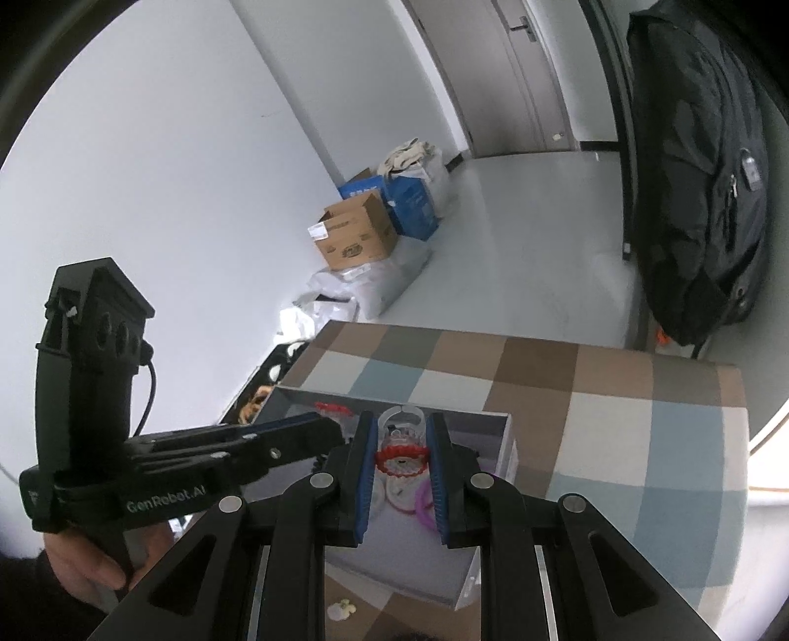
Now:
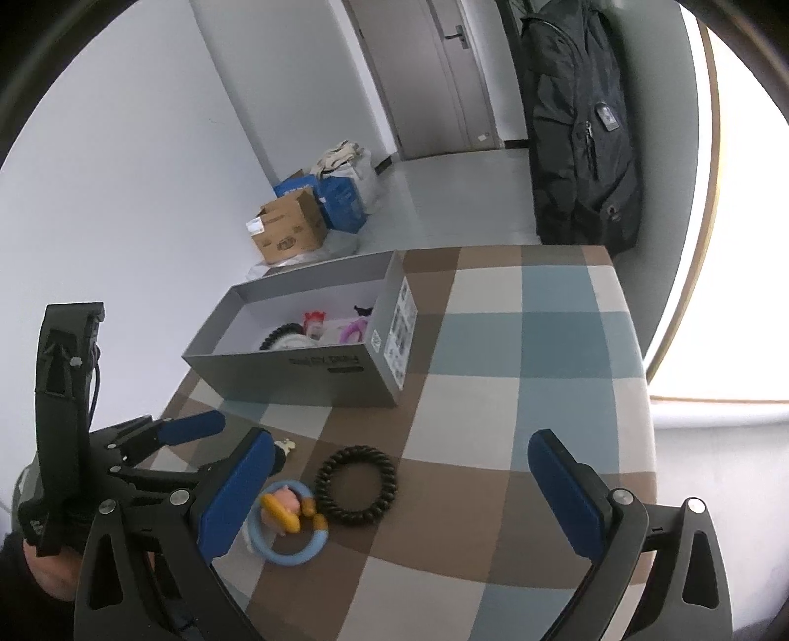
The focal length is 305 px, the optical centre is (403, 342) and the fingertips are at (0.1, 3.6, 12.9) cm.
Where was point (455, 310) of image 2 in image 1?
[566, 471]
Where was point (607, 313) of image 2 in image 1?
[730, 492]
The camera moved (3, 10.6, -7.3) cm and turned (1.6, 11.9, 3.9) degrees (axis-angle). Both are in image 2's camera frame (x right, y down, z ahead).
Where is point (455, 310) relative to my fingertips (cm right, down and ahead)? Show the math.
Same point in image 1: (566, 471)
Lens distortion: too large to triangulate
Depth ≈ 25.0 cm
Right of the camera = (x − centre x) × depth ÷ focal length = (455 − 403) × 25.0 ÷ 305 = 4.3 cm
Down from the camera = (y − centre y) × depth ÷ focal length = (310 − 342) × 25.0 ÷ 305 = -2.6 cm
From the fingertips = (right, down, depth) − fingertips = (4.3, -2.6, 25.0) − (0.1, 3.6, 12.9) = (4.2, -6.2, 12.1) cm
Between the fingers? no
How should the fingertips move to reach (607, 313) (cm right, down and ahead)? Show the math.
Same point in image 1: (730, 492)
Lens distortion: too large to triangulate
Depth ≈ 19.7 cm
Right of the camera ≈ 15.8 cm
Down from the camera ≈ -2.3 cm
From the fingertips = (right, down, depth) − fingertips = (15.8, -2.3, 19.7) − (0.1, 3.6, 12.9) = (15.7, -5.9, 6.8) cm
Between the fingers? no
